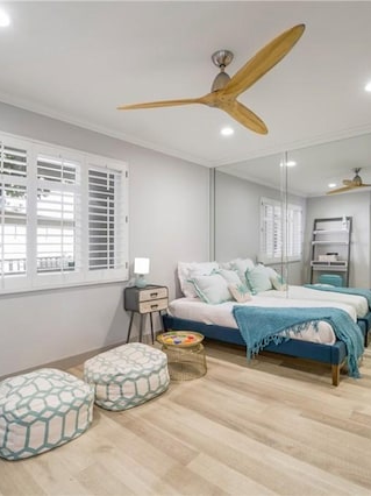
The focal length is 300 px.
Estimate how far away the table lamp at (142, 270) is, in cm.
378.7
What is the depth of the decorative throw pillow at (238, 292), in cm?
403.3
